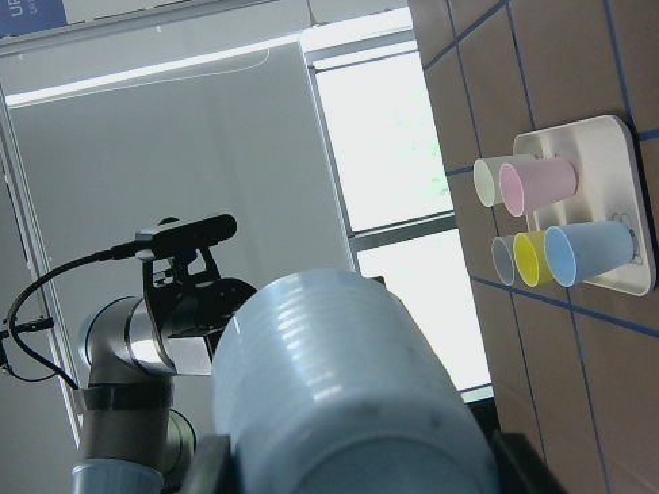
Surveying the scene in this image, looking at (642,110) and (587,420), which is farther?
(587,420)

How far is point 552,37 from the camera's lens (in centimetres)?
83.0

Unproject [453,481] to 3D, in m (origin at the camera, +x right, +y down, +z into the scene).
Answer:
(0.025, 0.047, 0.126)

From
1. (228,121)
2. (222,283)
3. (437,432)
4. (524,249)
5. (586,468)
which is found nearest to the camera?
(437,432)

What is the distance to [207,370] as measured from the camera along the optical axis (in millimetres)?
380

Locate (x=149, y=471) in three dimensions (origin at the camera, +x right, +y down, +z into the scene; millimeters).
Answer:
(-153, 191, 533)

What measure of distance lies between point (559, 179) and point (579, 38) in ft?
0.60

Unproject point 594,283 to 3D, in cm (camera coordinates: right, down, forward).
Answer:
(37.0, 5.1, 88.0)

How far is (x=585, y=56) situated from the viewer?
0.77 m

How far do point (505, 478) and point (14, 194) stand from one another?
54.15 inches

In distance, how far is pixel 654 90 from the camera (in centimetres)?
65.7

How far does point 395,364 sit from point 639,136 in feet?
2.20

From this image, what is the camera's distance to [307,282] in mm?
181

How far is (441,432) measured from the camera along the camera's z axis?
12.6 centimetres

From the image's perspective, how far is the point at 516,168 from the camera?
84.2 cm

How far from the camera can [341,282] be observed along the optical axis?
0.18m

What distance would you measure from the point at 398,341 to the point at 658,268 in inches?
26.80

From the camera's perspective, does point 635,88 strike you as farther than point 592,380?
No

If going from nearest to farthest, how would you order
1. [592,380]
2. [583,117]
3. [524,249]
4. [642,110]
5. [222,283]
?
1. [222,283]
2. [642,110]
3. [583,117]
4. [524,249]
5. [592,380]

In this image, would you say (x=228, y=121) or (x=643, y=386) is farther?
(x=228, y=121)

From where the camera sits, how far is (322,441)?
0.12 m

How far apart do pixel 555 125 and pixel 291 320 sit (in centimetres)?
81.2
